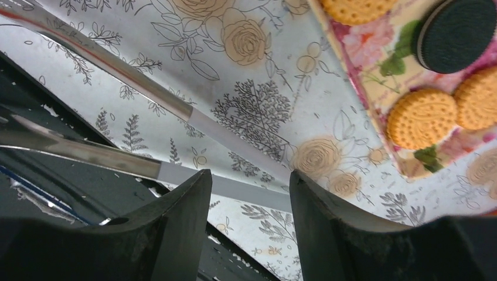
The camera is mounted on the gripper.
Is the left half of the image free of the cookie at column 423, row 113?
Yes
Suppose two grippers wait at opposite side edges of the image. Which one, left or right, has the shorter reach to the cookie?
Right
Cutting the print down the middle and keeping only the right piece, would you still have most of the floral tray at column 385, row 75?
Yes
